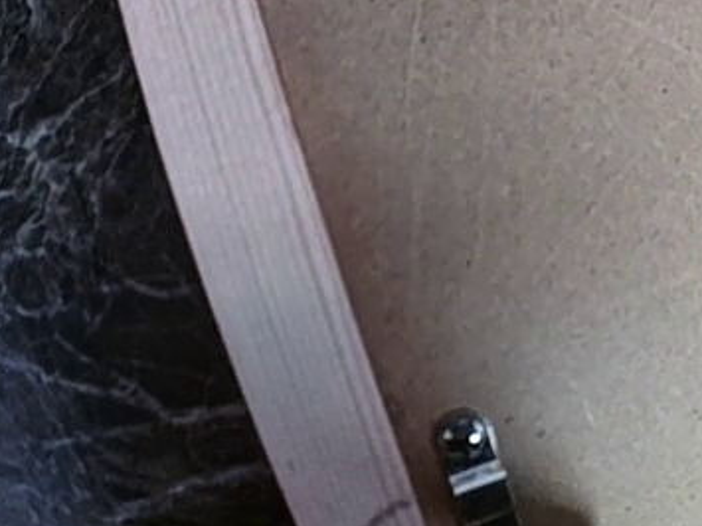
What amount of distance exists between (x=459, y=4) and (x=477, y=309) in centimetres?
4.2

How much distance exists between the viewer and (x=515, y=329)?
0.094 metres

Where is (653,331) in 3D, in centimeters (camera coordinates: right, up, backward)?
(4.5, -1.1, -9.5)

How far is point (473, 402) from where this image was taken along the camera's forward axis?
0.096 m

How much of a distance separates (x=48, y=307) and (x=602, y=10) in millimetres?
91

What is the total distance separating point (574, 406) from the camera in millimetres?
97

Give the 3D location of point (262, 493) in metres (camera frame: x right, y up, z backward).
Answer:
(-0.014, -0.036, -0.100)

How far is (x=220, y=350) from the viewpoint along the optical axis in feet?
0.315

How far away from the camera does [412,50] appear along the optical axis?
8.8 centimetres

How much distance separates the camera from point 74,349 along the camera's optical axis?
9.4 centimetres

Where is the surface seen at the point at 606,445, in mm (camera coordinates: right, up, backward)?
(39, -29, -98)

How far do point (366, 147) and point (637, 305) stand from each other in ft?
0.152

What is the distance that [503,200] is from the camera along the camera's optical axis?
0.300 feet

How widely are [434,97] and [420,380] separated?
39 mm

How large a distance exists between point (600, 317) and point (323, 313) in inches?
1.63

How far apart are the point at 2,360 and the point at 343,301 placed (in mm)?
54

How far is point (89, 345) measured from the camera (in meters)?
0.094

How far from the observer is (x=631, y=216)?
92 mm
